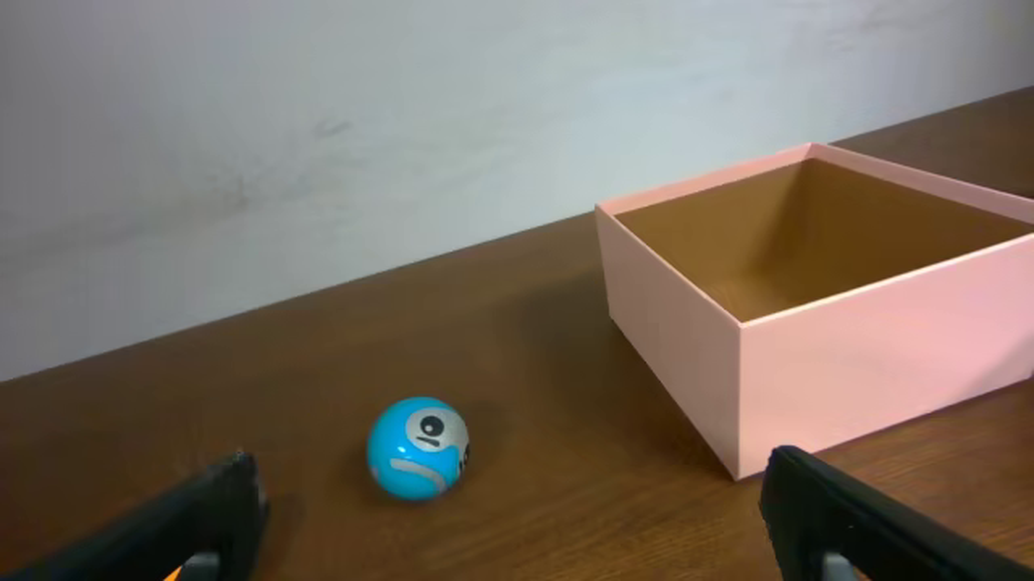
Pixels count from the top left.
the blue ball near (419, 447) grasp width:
5.6 cm
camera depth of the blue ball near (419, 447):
28.6 cm
